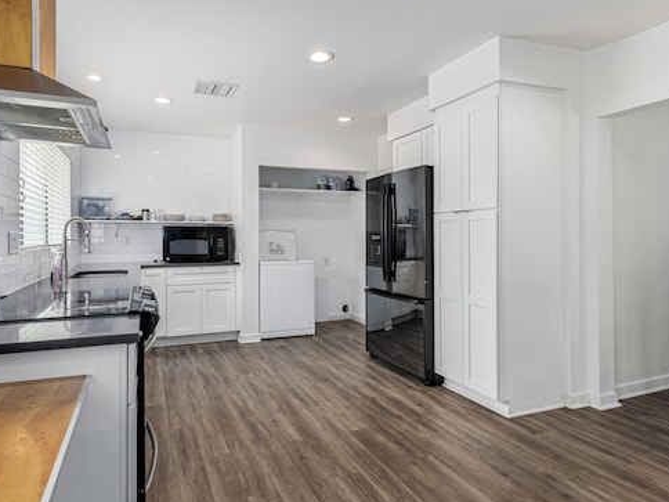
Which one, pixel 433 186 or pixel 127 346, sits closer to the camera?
pixel 127 346

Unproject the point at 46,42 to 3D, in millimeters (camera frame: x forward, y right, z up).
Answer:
(1676, -1251, 907)

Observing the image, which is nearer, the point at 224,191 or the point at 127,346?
the point at 127,346

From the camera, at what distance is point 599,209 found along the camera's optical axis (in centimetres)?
316

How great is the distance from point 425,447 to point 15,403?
83.6 inches

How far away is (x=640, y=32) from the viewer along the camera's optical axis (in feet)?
9.40

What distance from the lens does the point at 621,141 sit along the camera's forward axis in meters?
3.32

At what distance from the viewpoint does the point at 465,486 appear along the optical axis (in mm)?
2165

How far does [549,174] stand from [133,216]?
419 cm

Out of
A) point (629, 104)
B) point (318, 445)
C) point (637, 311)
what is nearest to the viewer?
point (318, 445)

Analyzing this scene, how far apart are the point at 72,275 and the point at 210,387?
182 centimetres

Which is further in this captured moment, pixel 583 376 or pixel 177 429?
pixel 583 376

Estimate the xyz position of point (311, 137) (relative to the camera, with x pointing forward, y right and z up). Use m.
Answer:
(5.10, -0.30, 1.39)

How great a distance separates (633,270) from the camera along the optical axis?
11.4ft

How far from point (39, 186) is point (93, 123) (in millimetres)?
1743

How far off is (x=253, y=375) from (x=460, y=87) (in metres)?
2.85

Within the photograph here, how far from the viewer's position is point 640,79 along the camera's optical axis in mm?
2886

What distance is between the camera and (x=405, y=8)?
7.90 feet

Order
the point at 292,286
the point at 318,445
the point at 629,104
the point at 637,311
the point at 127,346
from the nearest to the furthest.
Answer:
the point at 127,346
the point at 318,445
the point at 629,104
the point at 637,311
the point at 292,286

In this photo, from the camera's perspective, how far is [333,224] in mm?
5923

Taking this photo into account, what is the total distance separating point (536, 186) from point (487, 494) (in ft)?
6.48

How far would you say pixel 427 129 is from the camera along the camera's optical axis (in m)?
3.80

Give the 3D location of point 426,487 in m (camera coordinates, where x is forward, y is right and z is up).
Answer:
(2.13, 0.43, -1.14)
